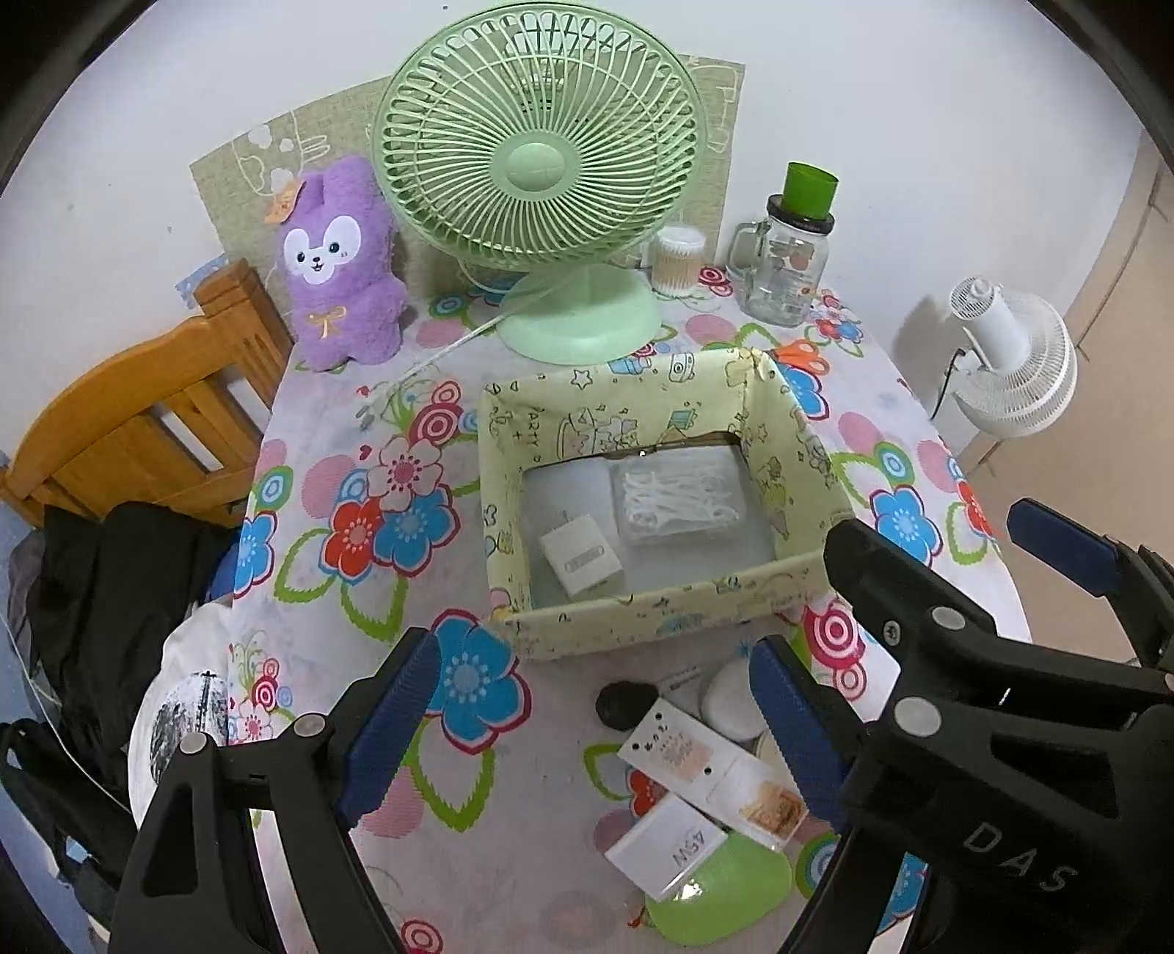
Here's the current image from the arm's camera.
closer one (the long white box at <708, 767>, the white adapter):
The white adapter
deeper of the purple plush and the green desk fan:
The purple plush
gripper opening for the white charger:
39 millimetres
